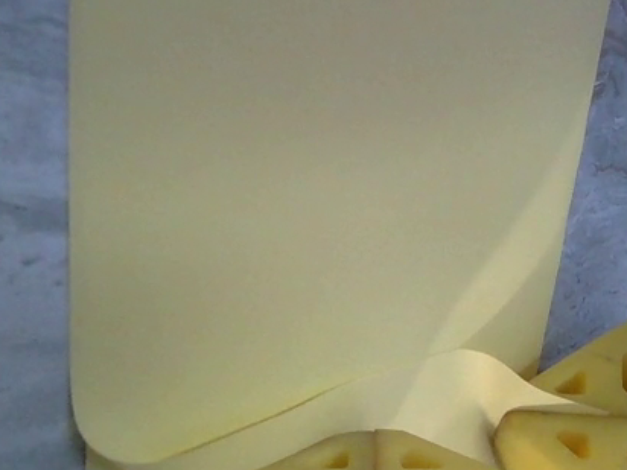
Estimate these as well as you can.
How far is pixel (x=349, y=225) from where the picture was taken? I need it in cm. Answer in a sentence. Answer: From where the picture was taken, pixel (x=349, y=225) is about 8.5 cm away.
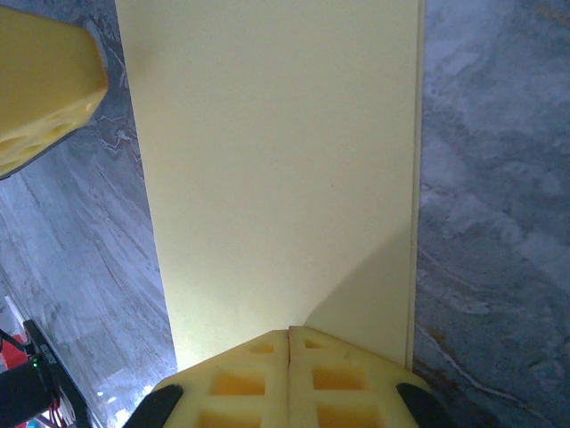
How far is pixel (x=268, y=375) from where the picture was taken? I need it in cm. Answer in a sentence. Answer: From where the picture was taken, pixel (x=268, y=375) is about 6.7 cm away.
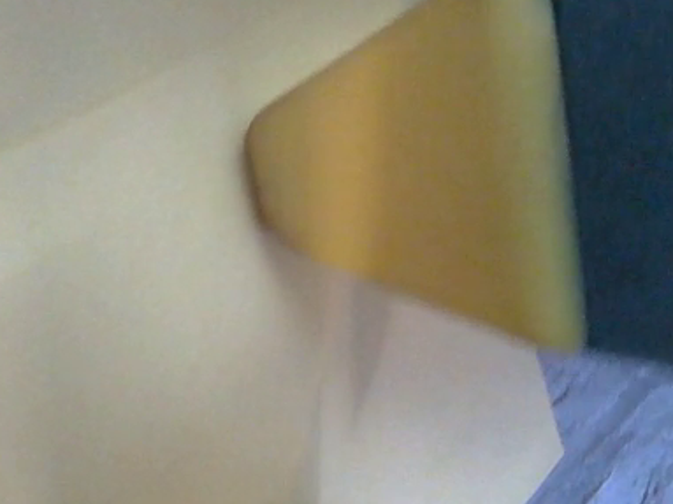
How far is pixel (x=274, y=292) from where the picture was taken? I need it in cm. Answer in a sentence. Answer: From where the picture was taken, pixel (x=274, y=292) is about 8.7 cm away.
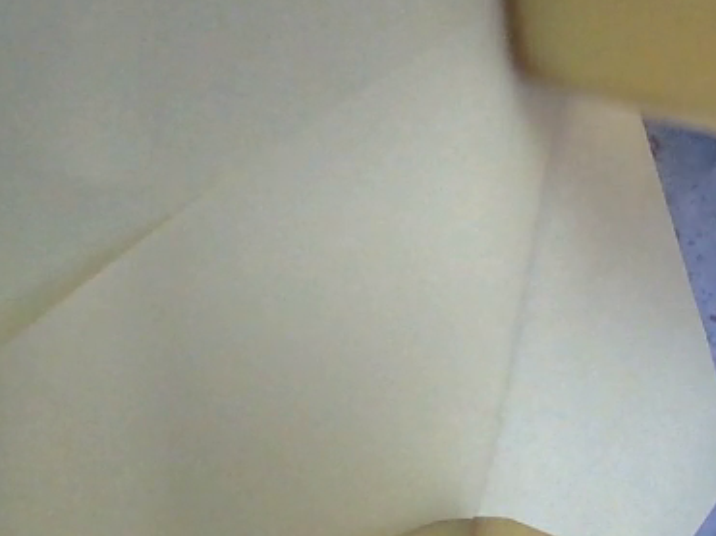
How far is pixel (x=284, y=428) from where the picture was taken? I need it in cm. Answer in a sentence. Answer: From where the picture was taken, pixel (x=284, y=428) is about 7.9 cm away.
